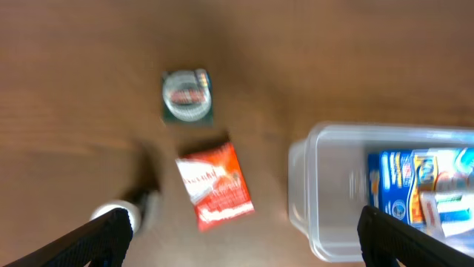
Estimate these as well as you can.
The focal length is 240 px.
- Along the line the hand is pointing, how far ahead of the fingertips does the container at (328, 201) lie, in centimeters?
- ~18.6 centimeters
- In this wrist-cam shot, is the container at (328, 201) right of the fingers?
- Yep
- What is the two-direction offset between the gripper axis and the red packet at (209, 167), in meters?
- Left 0.034 meters; down 0.088 meters
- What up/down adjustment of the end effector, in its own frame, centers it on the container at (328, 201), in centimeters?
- Down 15.7 centimeters
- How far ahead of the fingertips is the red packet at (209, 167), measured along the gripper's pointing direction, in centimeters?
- ~16.6 centimeters
